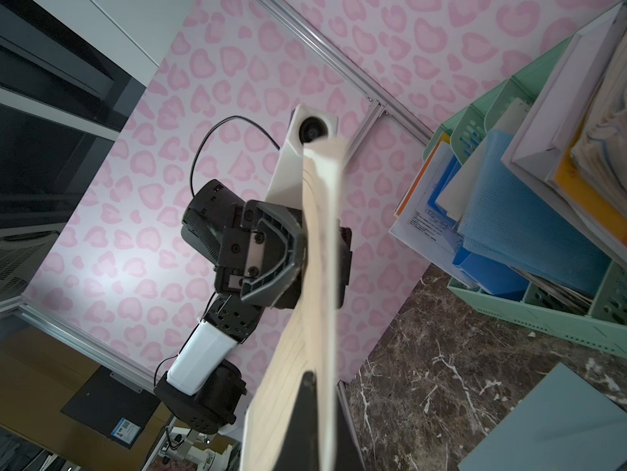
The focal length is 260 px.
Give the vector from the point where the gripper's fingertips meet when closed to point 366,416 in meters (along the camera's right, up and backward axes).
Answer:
(0.135, -0.382, -0.578)

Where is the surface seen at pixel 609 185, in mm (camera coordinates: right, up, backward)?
(259, 40, -228)

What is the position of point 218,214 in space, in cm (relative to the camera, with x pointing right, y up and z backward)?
(-9.0, 1.8, -25.1)

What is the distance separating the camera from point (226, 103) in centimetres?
74.9

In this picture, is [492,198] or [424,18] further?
[424,18]

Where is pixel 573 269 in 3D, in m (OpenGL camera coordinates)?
(0.324, -0.039, -0.326)

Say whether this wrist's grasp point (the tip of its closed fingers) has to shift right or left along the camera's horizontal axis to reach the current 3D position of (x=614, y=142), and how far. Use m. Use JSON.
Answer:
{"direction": "right", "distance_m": 0.238}

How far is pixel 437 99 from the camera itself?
63.2 cm

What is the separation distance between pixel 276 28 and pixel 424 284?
789mm

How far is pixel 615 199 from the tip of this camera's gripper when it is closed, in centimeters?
31.5

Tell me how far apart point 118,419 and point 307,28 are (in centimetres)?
125.5

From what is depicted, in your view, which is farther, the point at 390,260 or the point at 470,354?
the point at 390,260

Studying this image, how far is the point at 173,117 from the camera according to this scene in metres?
0.744

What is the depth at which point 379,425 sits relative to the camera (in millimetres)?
613

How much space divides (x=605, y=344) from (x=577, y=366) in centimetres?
5.4

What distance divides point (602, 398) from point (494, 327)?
181 millimetres

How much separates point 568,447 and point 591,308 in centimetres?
16.9

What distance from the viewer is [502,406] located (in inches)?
16.33

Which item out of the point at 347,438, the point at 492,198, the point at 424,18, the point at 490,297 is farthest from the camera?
the point at 424,18

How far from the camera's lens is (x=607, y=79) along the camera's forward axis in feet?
0.779

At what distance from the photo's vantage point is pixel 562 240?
0.324 m

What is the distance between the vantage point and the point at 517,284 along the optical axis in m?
0.424

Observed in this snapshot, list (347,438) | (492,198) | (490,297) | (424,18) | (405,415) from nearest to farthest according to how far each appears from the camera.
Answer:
(347,438), (492,198), (490,297), (424,18), (405,415)

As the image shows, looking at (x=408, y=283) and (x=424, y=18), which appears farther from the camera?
(x=408, y=283)

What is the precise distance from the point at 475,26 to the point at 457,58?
0.073 m

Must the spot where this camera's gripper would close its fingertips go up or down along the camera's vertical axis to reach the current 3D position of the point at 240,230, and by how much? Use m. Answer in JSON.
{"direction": "up", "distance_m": 0.054}

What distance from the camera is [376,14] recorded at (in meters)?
0.549
